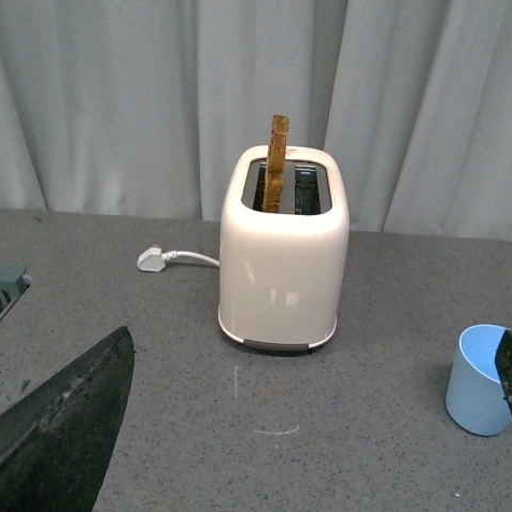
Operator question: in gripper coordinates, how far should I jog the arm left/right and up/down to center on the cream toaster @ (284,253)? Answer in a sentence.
In the gripper's frame, pointing the fingers straight at the cream toaster @ (284,253) calls for a shift of 1 millimetre right and 124 millimetres down.
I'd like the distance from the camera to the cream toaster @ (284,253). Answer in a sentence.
From the lens, the cream toaster @ (284,253) is about 399 millimetres away.
